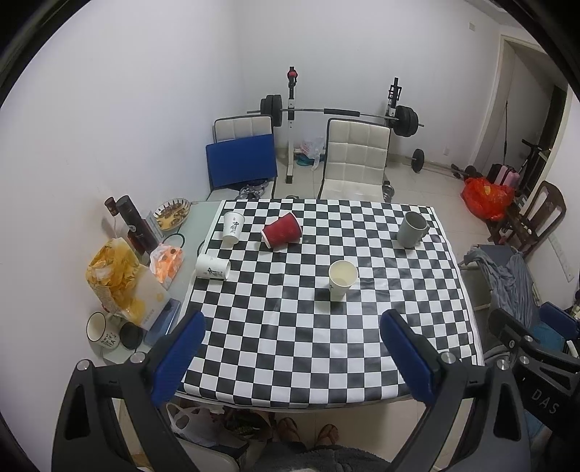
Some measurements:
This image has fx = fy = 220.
Query: Please determine how far apart the checkered counter at (290, 326) and the red ribbed paper cup at (281, 230) are.
Result: 286 millimetres
Query: the red ribbed paper cup at (281, 230) vs the checkered counter at (290, 326), which is further away
Result: the red ribbed paper cup
Query: Tell me the distance between the camera and the white printed paper cup at (213, 267).
Result: 605 millimetres
